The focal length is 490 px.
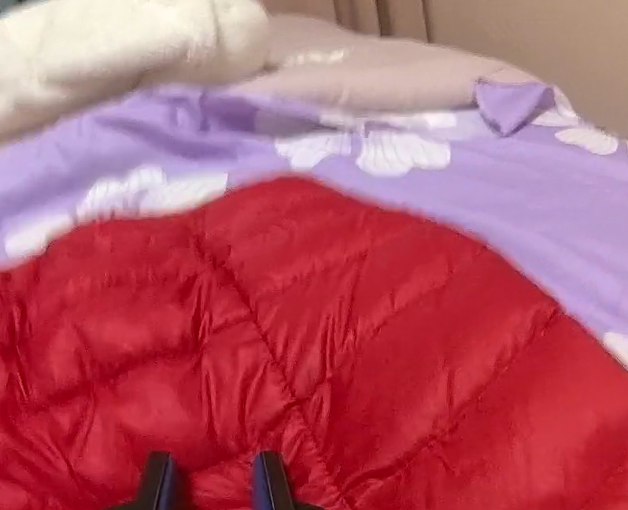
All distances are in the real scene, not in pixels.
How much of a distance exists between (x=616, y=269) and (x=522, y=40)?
104.7cm

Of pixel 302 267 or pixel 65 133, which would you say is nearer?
pixel 302 267

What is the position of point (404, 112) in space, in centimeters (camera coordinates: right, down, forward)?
(10.4, -16.0, 52.6)

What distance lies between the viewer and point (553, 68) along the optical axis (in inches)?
39.45

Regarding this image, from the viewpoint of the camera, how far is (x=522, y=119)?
49.4 cm

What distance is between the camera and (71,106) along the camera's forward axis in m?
0.494

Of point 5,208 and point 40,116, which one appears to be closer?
point 5,208

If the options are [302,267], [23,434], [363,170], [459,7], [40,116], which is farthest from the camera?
[459,7]

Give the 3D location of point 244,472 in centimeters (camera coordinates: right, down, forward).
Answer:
(-1.6, 5.3, 11.0)

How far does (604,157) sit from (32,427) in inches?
19.14

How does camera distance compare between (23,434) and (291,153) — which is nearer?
(23,434)

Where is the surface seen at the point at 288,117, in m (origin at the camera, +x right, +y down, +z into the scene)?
(-0.022, -0.139, 0.477)

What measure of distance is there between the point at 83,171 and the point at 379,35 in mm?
1163

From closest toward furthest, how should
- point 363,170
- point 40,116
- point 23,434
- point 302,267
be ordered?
point 23,434 < point 302,267 < point 363,170 < point 40,116

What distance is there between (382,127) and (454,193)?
14.7cm

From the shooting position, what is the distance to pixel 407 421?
0.108 m

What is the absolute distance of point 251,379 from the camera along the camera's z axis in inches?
4.82

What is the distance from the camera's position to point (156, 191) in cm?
43.0

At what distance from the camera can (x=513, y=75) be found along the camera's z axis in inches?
22.52

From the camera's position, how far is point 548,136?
0.461m

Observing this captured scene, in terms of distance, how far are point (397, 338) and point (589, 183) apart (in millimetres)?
318

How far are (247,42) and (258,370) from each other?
1.737 feet

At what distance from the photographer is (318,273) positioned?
152 mm
